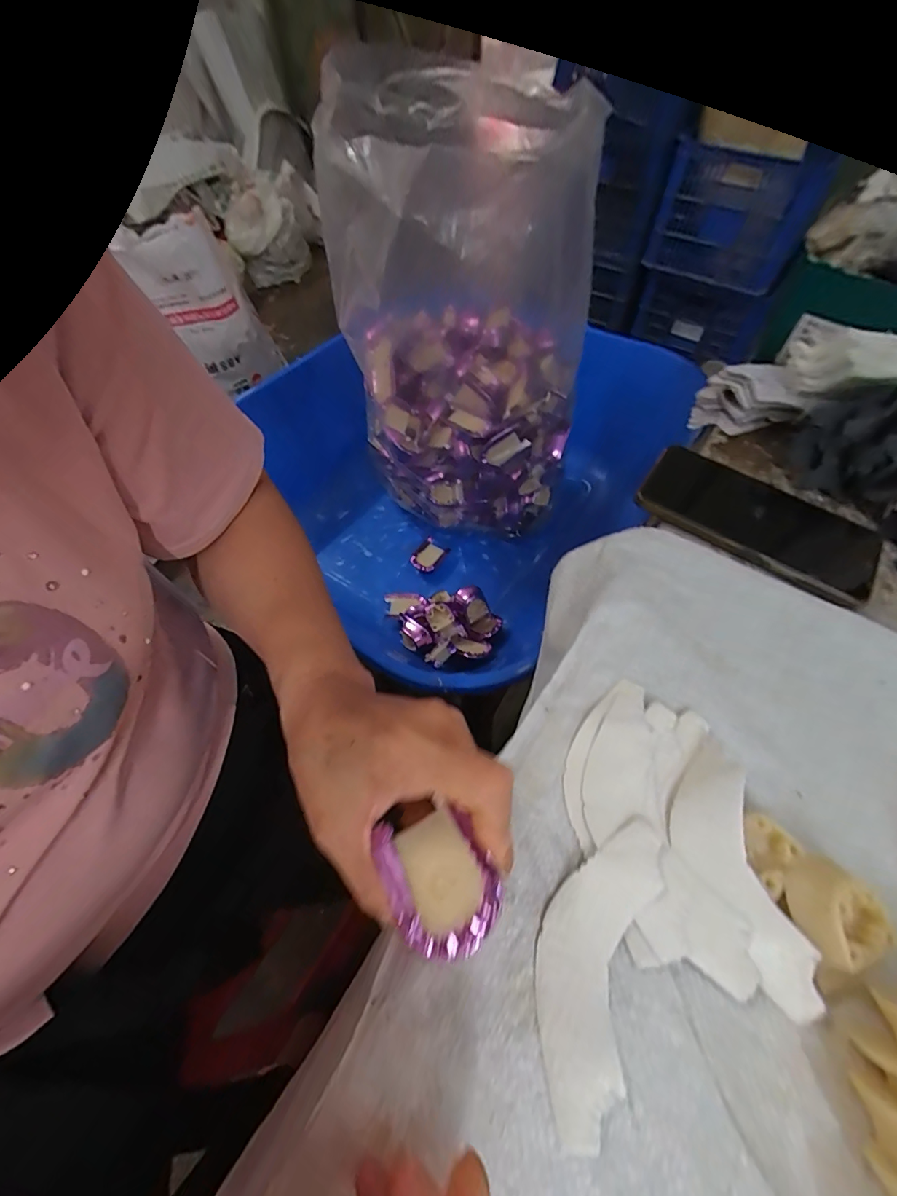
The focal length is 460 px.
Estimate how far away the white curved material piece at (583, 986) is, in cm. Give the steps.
Opposite edges: (635, 817), (572, 1155)
True size: about 14.8 cm
Size in pixels = sqrt((635 - 572)^2 + (1155 - 817)^2) = 344 px
Distance = focal length * true size / size in pixels = 460 * 14.8 / 344 = 19.8 cm
